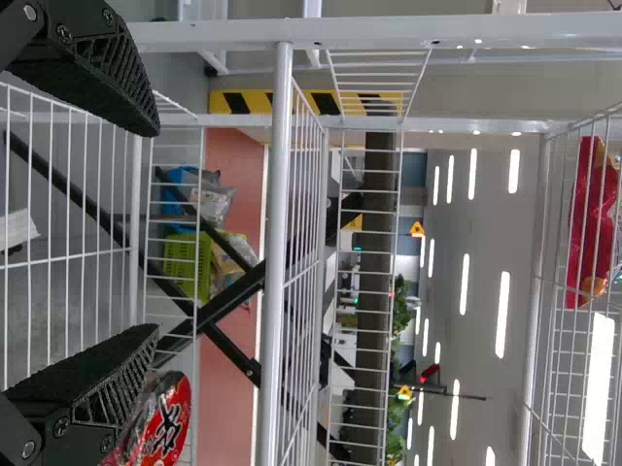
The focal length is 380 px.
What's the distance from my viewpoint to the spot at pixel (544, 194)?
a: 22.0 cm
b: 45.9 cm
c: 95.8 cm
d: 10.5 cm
b: 45.9 cm
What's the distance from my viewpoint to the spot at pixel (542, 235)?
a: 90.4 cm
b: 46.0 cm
b: 46.0 cm
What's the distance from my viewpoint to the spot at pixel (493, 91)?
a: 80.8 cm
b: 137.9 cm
b: 137.9 cm
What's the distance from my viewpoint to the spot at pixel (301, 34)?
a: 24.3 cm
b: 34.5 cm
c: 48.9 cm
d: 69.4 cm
a: 24.3 cm
